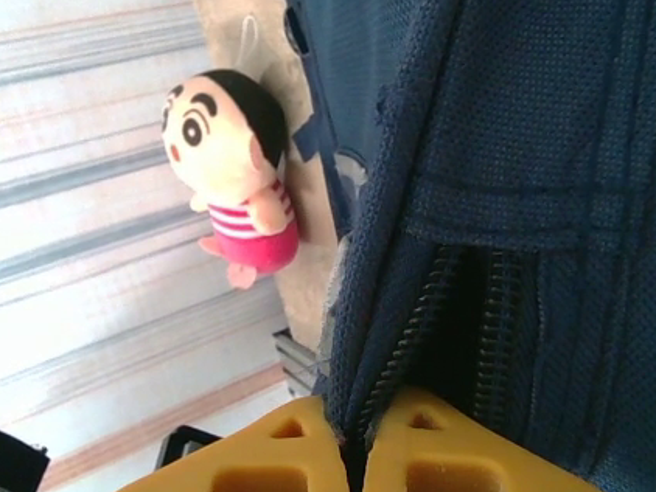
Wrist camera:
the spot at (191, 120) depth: 47.0 cm.
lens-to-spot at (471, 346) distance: 9.1 cm.
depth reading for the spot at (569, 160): 7.9 cm.
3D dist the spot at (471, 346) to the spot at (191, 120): 41.4 cm.
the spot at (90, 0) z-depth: 62.0 cm.
